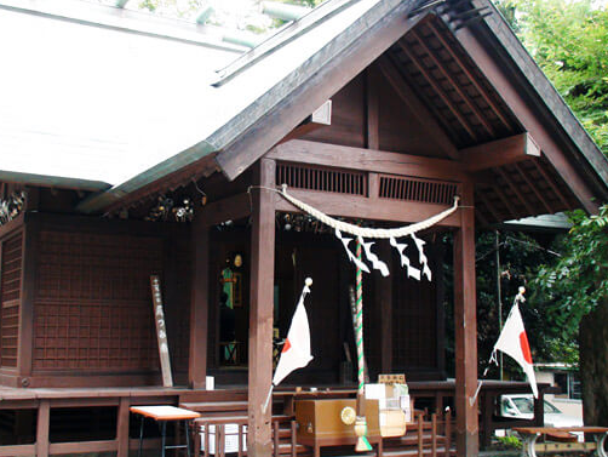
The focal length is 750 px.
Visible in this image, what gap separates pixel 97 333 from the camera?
9843 millimetres

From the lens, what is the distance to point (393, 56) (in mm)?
9210

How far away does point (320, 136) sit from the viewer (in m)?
8.67

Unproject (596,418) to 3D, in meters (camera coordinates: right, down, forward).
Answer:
(4.93, 3.21, 12.61)

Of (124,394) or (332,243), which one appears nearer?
(124,394)

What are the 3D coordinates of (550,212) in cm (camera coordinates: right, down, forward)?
(323, -20, 989)

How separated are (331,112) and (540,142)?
2.55 meters

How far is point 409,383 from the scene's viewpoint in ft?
35.6

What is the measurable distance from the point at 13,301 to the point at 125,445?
290 centimetres

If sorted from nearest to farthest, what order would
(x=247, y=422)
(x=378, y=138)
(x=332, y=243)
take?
1. (x=247, y=422)
2. (x=378, y=138)
3. (x=332, y=243)

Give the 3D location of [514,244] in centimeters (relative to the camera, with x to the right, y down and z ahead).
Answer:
(440, 33, 1573)

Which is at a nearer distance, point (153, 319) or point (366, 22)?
point (366, 22)

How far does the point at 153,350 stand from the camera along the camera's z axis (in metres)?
10.1

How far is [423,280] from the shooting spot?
12.5 meters

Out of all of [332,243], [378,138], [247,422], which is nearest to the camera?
[247,422]

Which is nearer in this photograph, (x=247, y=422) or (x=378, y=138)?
(x=247, y=422)

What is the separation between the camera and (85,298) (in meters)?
9.81

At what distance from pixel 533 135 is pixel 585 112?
385 centimetres

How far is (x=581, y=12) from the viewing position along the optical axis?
529 inches

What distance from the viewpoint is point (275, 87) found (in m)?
7.17

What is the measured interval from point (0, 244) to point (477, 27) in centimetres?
740

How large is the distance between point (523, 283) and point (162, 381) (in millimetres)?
8707

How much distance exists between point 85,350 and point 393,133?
4885 mm
